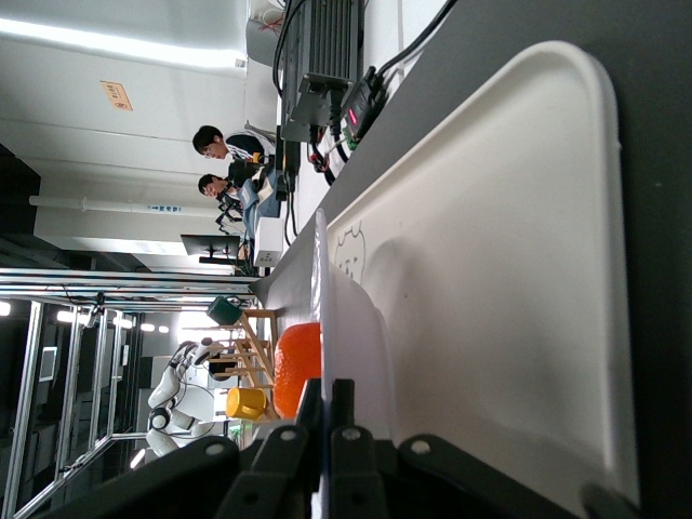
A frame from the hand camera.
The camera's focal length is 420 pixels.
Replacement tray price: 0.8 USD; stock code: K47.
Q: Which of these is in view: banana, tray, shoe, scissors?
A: Tray
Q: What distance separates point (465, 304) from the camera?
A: Approx. 19.3 centimeters
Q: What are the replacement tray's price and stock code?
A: The replacement tray costs 0.8 USD and its stock code is K47.
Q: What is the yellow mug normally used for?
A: Drinking
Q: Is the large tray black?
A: No, the large tray is white.
